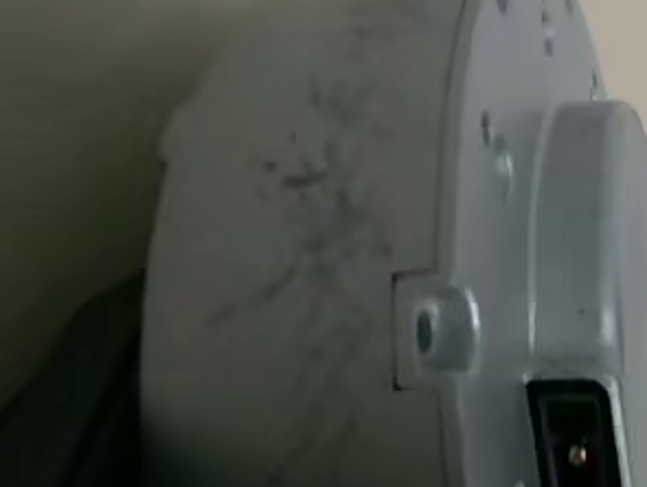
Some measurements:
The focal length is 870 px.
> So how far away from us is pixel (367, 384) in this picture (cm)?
6.4cm or so.
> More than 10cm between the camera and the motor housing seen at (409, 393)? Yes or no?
No
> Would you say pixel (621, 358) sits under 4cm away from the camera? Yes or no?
No
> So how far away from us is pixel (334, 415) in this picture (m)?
0.065m or so.
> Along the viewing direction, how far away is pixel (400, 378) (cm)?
Depth: 6.3cm.
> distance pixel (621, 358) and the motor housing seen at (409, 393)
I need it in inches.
Looks like 0.8in.
